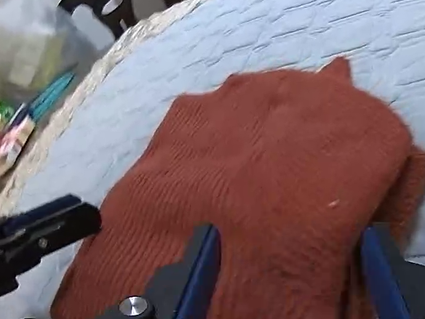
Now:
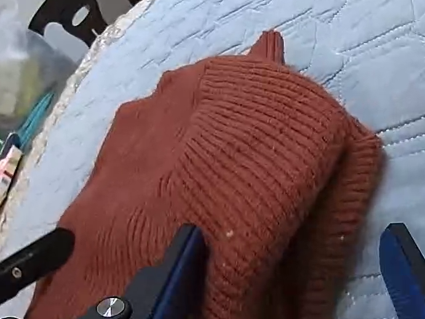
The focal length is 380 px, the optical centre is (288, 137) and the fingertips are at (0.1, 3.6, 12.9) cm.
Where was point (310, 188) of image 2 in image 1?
[385, 183]
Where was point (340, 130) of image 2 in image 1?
[406, 144]
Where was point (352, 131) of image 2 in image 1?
[412, 147]
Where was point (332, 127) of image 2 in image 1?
[402, 140]
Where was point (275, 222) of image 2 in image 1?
[354, 207]
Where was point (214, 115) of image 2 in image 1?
[295, 117]
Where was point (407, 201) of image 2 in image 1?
out of view
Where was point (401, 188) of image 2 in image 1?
out of view
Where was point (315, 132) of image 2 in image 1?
[391, 141]
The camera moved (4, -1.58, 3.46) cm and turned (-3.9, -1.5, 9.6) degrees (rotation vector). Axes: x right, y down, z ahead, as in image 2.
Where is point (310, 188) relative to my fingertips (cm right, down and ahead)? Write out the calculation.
Match in image 1: (385, 183)
Lens distortion: small
Corrected for the turn = (385, 183) rotated by (3.9, 1.5, -9.6) degrees = (399, 140)
Disparity in x = 399 - 310 = 89 px
Pixels from centre = 399 - 288 = 111 px
Depth = (focal length × move right - pixels from centre × move ahead) / disparity = (380 × 4 - 111 × 3.46) / 89 = (1520 - 384.06) / 89 = 1135.94 / 89 = 12.8 cm
Right of the camera = (x - centre x) × depth / focal length = (310 - 288) × 12.8 / 380 = 0.7 cm
Down from the camera = (y - centre y) × depth / focal length = (188 - 137) × 12.8 / 380 = 1.7 cm
From the fingertips = (right, down, depth) - fingertips = (0.7, 1.7, 12.8) - (0.1, 3.6, 12.9) = (0.6, -1.9, -0.1) cm
Is that point where the fingertips would close? no
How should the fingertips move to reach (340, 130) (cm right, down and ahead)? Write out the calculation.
Match in image 1: (406, 144)
Lens distortion: too large to triangulate
Estimated depth ≈ 13.5 cm
Right of the camera = (x - centre x) × depth / focal length = (340 - 288) × 13.5 / 380 = 1.8 cm
Down from the camera = (y - centre y) × depth / focal length = (130 - 137) × 13.5 / 380 = -0.2 cm
From the fingertips = (right, down, depth) - fingertips = (1.8, -0.2, 13.5) - (0.1, 3.6, 12.9) = (1.7, -3.8, 0.6) cm
Is that point where the fingertips would close? no
